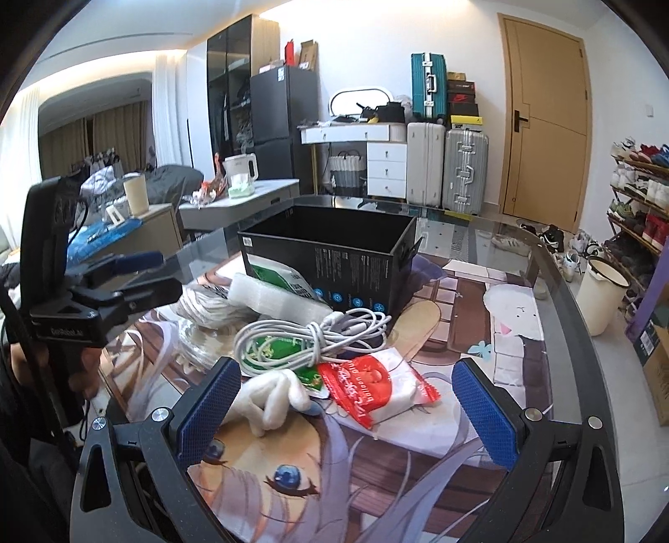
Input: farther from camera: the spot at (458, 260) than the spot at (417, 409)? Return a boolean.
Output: True
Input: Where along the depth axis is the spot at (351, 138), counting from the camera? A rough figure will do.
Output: 1943 mm.
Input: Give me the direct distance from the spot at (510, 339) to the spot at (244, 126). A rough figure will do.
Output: 3128 mm.
